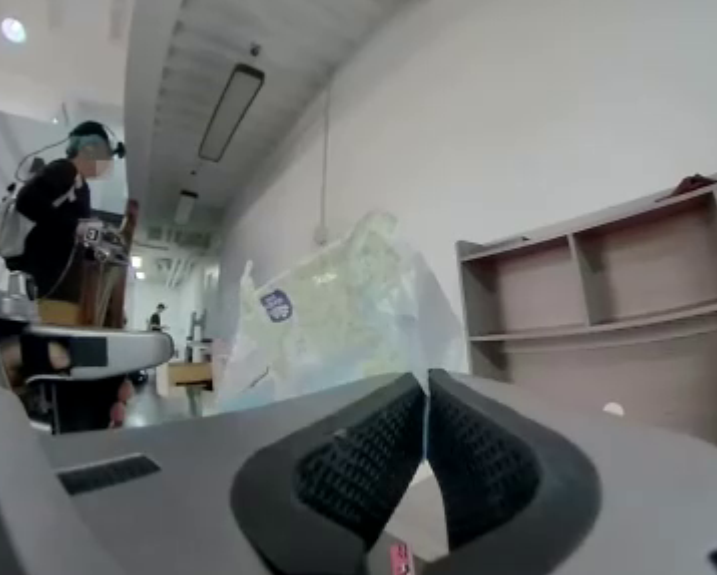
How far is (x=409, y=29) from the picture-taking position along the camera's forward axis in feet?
4.10

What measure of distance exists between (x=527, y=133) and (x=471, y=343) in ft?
2.20

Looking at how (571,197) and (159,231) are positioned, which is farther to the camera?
(159,231)

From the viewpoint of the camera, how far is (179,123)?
90.26 inches

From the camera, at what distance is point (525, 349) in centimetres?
79.0

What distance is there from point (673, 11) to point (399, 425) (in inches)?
46.51

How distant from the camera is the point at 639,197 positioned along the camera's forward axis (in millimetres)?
521

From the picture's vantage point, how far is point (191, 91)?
1.96 m

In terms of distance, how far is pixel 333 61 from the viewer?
5.866 ft

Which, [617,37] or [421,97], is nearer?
[617,37]

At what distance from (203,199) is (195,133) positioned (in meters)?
1.28

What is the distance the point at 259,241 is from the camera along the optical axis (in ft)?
8.89

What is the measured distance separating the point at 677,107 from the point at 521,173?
0.49m

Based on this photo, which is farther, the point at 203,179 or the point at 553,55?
the point at 203,179

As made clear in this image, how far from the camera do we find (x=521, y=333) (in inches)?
29.05

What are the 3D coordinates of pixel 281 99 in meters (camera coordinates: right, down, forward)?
(-0.681, -1.467, 2.148)

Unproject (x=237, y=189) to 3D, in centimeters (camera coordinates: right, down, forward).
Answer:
(-148.1, -111.2, 347.2)
